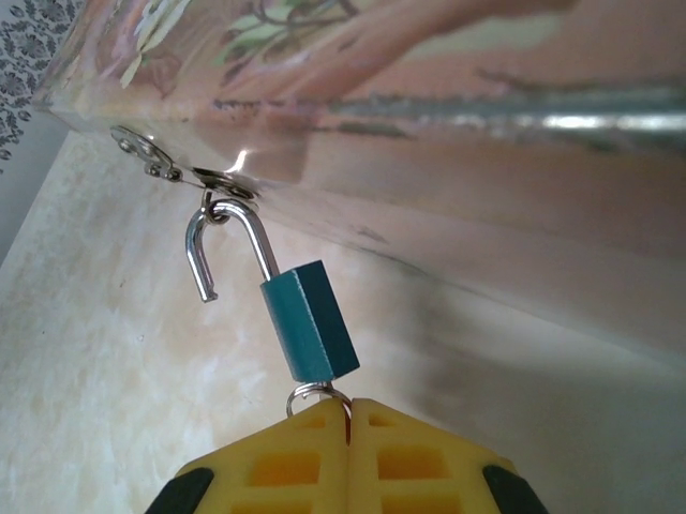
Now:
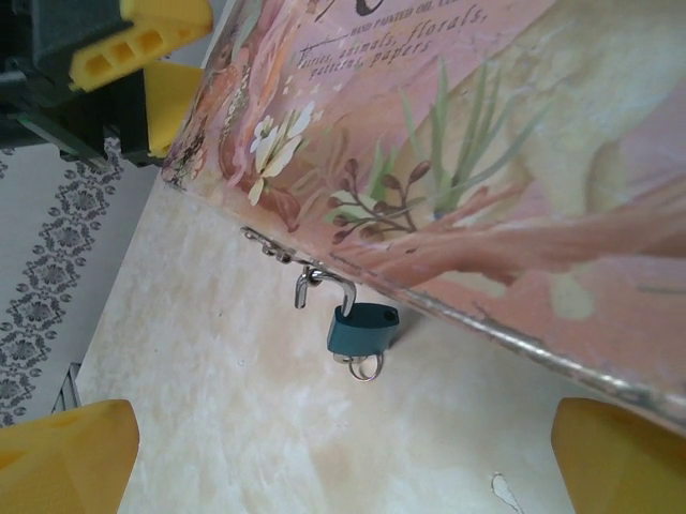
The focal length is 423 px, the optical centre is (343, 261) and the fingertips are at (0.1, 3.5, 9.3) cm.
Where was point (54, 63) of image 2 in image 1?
out of view
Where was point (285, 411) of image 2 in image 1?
[188, 389]
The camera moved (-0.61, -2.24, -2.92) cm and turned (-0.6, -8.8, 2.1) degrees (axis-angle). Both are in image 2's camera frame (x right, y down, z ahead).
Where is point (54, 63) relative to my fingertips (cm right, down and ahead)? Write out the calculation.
Same point in image 1: out of view, so can't triangulate
Depth ≈ 15.7 cm
Right of the camera ≈ -10.9 cm
Down from the camera ≈ -7.5 cm
From the fingertips = (right, down, depth) − fingertips = (-10.9, -7.5, 15.7) − (0.1, 3.5, 9.3) = (-11.0, -11.0, 6.4) cm
Is that point where the fingertips would close? no
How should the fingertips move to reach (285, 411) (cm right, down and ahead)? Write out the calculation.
Same point in image 1: (188, 389)
Lens distortion: small
Without the rotation = (188, 389) rotated by (0.6, 8.8, -2.1) degrees = (263, 383)
Disparity in y = 383 − 411 = -28 px
Pixels from centre = 383 − 261 = 122 px
Depth = (focal length × move down − pixels from centre × move ahead) ÷ disparity = (423 × (-2.24) − 122 × (-2.92)) ÷ (-28) = (-947.52 − (-356.24)) ÷ (-28) = -591.28 ÷ (-28) = 21.1 cm
Right of the camera = (x − centre x) × depth ÷ focal length = (285 − 343) × 21.1 ÷ 423 = -2.9 cm
Down from the camera = (y − centre y) × depth ÷ focal length = (411 − 261) × 21.1 ÷ 423 = 7.5 cm
From the fingertips = (right, down, depth) − fingertips = (-2.9, 7.5, 21.1) − (0.1, 3.5, 9.3) = (-3.0, 4.0, 11.8) cm
Is that point where the fingertips would close? no
